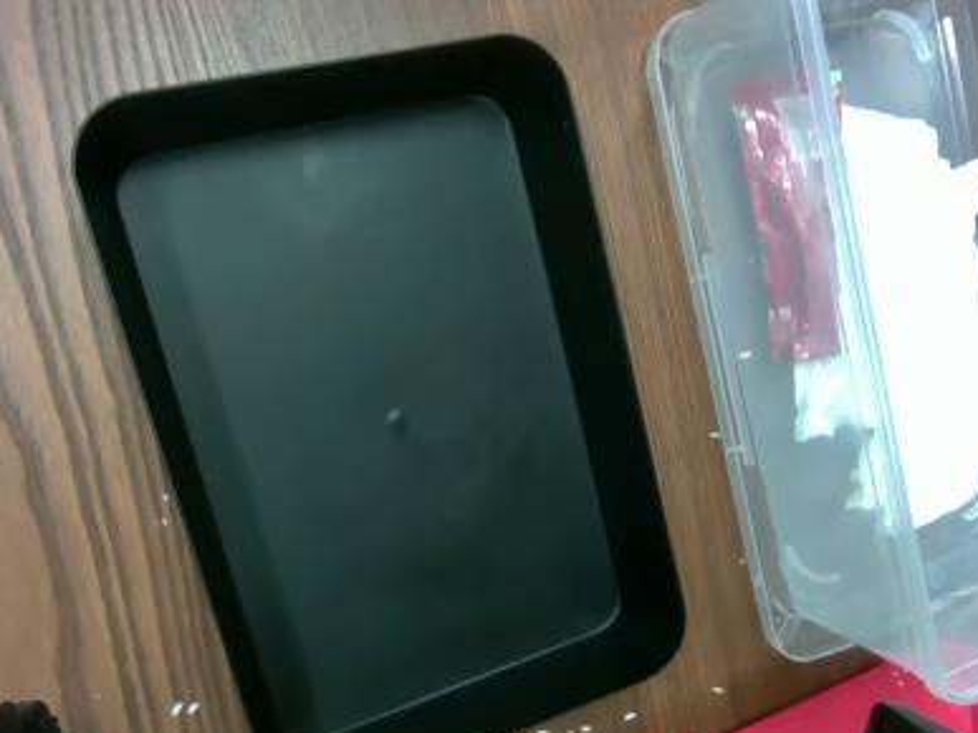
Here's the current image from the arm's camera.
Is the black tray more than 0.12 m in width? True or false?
True
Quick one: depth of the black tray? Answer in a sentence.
Judging by eye, the black tray is 0.340 m from the camera.
